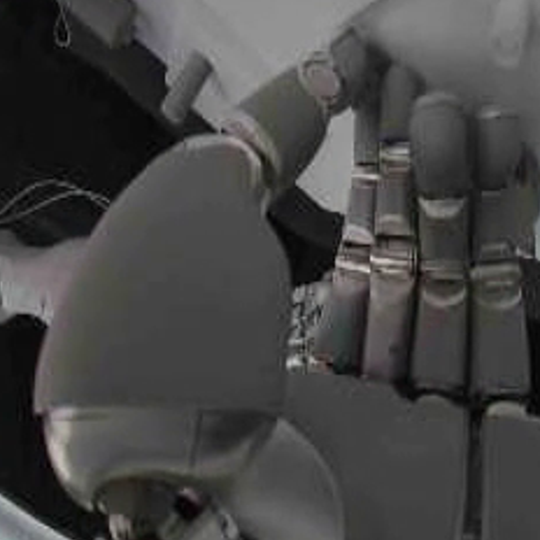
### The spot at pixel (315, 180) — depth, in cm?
About 28.0 cm

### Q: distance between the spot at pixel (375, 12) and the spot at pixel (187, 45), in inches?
About 4.9 in

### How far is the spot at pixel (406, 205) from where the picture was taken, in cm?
About 9.7 cm

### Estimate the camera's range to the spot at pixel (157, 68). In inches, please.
About 11.6 in

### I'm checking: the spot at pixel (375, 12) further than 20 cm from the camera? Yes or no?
No

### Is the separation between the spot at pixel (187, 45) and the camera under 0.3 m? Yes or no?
Yes

